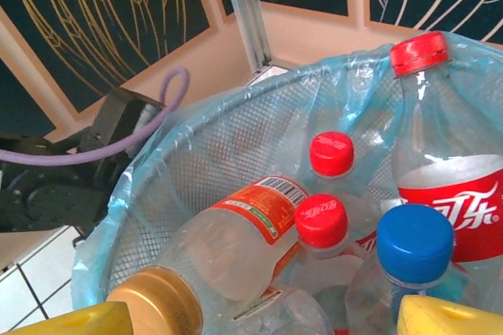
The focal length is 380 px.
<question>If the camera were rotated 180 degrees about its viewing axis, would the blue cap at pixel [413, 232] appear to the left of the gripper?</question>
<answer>Yes.</answer>
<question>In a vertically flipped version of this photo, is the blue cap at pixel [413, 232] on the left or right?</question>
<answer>Right.</answer>
